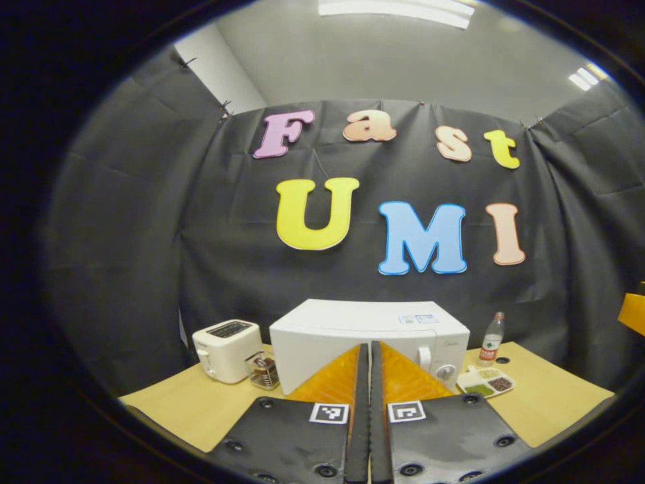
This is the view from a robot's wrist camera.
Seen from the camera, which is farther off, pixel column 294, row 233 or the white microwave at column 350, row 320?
Pixel column 294, row 233
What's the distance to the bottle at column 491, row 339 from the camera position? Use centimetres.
45.6 centimetres
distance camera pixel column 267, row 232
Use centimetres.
87.2 centimetres
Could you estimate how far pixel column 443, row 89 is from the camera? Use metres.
1.411 metres
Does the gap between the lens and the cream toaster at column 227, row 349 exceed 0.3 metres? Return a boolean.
True
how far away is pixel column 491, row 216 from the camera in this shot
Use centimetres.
72.3 centimetres
